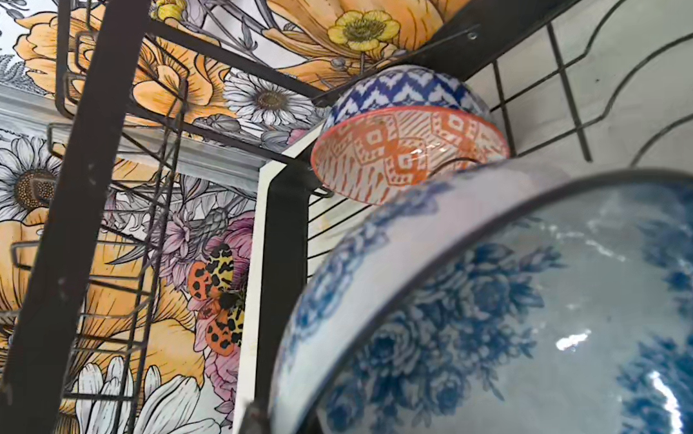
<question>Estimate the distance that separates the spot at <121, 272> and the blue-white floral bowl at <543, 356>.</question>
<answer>~57.4 centimeters</answer>
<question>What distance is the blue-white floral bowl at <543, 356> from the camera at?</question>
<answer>~14.2 centimeters</answer>
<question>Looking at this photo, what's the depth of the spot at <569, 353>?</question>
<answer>~14.1 centimeters</answer>
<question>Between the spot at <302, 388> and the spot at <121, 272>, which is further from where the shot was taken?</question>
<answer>the spot at <121, 272></answer>
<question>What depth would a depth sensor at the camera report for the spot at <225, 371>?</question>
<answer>~64.4 centimeters</answer>
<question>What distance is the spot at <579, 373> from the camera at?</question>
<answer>~14.3 centimeters</answer>
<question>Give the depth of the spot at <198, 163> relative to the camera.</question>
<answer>~65.7 centimeters</answer>
